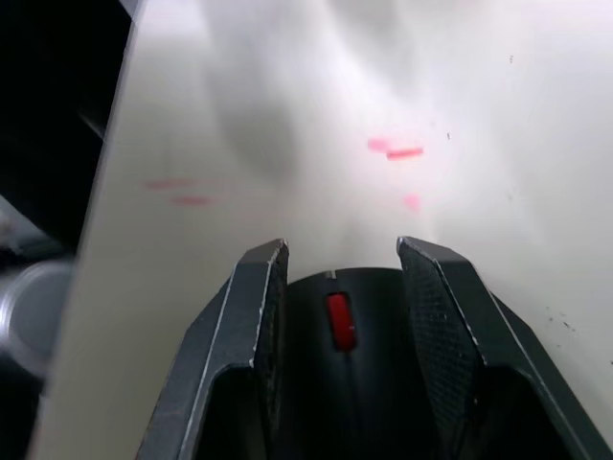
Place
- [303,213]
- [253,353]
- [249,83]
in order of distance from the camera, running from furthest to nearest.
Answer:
[249,83] → [303,213] → [253,353]

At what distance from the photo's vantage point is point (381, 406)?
0.082 m

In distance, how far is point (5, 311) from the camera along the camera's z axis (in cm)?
25.3

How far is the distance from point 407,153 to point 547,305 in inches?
2.78

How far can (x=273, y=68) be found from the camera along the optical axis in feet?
0.591

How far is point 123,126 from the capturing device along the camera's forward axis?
176 mm

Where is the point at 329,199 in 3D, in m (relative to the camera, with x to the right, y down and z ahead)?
(0.008, -0.009, 0.141)

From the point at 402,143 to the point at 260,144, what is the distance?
5.8 centimetres

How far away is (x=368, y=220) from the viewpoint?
13.4 cm

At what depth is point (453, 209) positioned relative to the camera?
13.2 centimetres

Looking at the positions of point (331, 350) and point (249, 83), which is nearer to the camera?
point (331, 350)

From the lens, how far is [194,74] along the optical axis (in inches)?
7.35

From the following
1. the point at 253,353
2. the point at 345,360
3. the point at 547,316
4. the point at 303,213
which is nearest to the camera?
the point at 253,353

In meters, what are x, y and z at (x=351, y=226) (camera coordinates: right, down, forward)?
(0.016, 0.001, 0.134)

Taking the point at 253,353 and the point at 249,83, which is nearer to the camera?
the point at 253,353

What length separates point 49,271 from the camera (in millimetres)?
284

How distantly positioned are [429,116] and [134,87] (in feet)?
0.475

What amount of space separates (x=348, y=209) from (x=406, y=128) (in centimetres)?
4.4

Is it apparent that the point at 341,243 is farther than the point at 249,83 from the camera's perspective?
No

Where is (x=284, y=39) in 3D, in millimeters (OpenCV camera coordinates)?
(-12, -93, 189)

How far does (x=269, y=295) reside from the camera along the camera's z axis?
69 mm

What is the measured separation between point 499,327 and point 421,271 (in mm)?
22

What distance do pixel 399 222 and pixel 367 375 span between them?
0.202 feet
